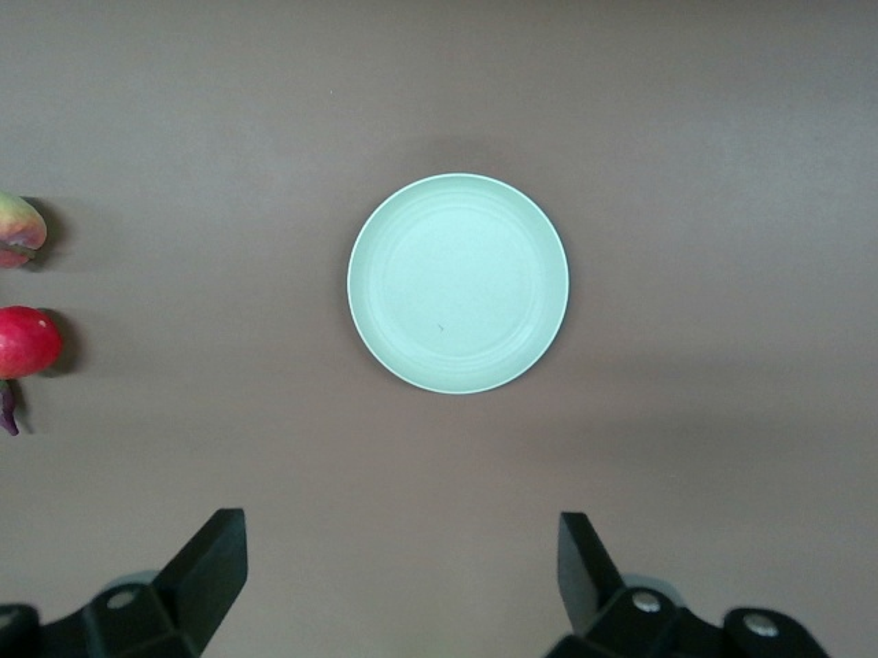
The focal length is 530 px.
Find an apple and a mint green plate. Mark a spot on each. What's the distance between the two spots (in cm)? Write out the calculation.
Apple: at (22, 225), depth ≈ 52.5 cm
Mint green plate: at (458, 267), depth ≈ 55.9 cm
Gap across the image ≈ 43.8 cm
Depth gap = 55.9 - 52.5 = 3.4 cm
Distance = sqrt(gap across the image^2 + depth gap^2) = sqrt(43.8^2 + 3.4^2) = 43.9 cm
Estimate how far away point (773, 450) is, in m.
0.586
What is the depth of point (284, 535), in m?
0.620
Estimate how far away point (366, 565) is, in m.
0.623
